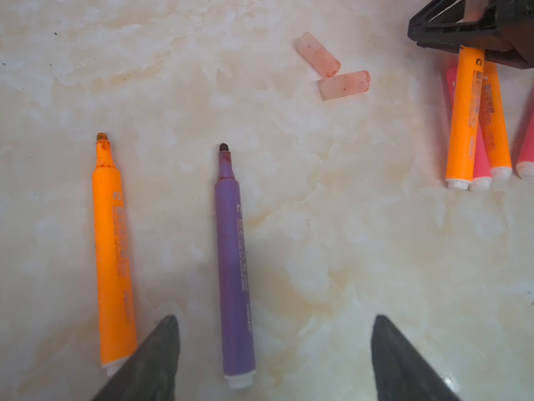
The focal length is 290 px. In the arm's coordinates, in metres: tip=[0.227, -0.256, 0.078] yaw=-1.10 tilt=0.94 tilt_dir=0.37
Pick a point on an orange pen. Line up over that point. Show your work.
Orange pen: at (114, 248)
Where the gripper would land: (254, 329)
Error right in the image ≈ -0.074 m
Error up in the image ≈ 0.036 m
Image right, in the arm's axes = (cos(yaw), sin(yaw)) = (cos(-1.10), sin(-1.10)) = (0.454, -0.891)
Image up, in the arm's axes = (-sin(yaw), cos(yaw)) = (0.891, 0.454)
Move = error right × image right + error up × image up = -0.074 × (0.454, -0.891) + 0.036 × (0.891, 0.454) = (-0.002, 0.082) m
Target = tip + move = (0.227, -0.256) + (-0.002, 0.082) = (0.225, -0.174) m
Length of the move = √((-0.002)² + 0.082²) = 0.082 m
Lined up before moving (within 0.02 m)? 0.082 ≥ 0.02, so no
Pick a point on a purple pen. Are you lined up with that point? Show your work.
Purple pen: at (235, 266)
Where the gripper would land: (254, 329)
Error right in the image ≈ -0.011 m
Error up in the image ≈ 0.028 m
Image right, in the arm's axes = (cos(yaw), sin(yaw)) = (cos(-1.10), sin(-1.10)) = (0.454, -0.891)
Image up, in the arm's axes = (-sin(yaw), cos(yaw)) = (0.891, 0.454)
Move = error right × image right + error up × image up = -0.011 × (0.454, -0.891) + 0.028 × (0.891, 0.454) = (0.020, 0.023) m
Target = tip + move = (0.227, -0.256) + (0.020, 0.023) = (0.247, -0.233) m
Length of the move = √(0.020² + 0.023²) = 0.030 m
Lined up (within 0.02 m)? 0.030 ≥ 0.02, so no
